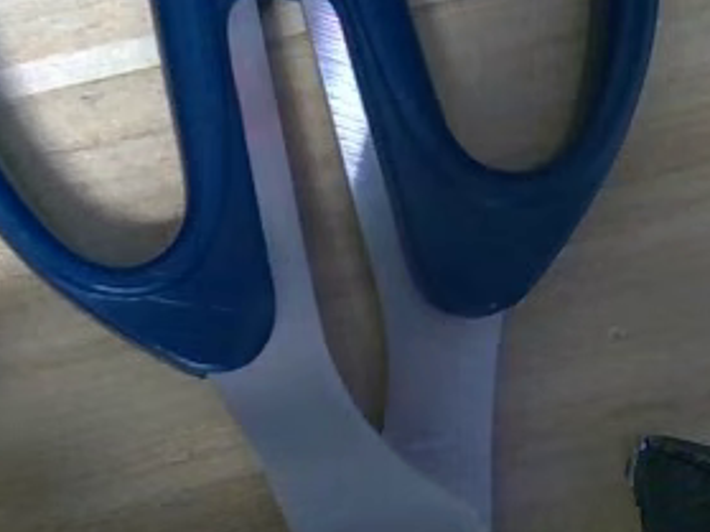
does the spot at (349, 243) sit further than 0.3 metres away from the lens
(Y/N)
N

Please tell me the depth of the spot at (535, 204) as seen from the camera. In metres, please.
approx. 0.115 metres

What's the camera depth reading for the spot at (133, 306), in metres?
approx. 0.107 metres

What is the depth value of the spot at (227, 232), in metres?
approx. 0.109 metres

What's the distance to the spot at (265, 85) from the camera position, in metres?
approx. 0.115 metres

